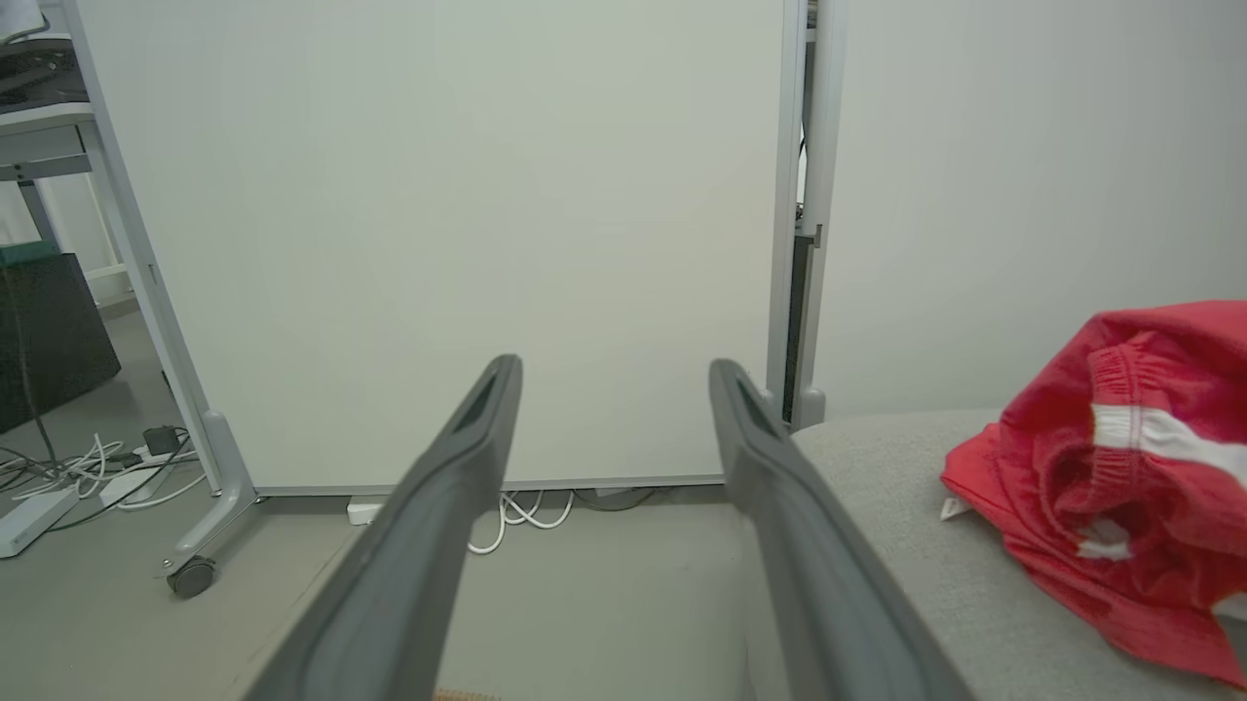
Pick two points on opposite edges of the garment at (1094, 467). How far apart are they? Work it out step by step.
Physical span ≈ 16.1 cm
Edges: (1094, 317), (1094, 625)
Apparent span = 625 - 317 = 308 px
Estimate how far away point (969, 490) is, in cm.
30.2
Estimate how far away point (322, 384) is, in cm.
78.8
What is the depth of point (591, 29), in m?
0.586
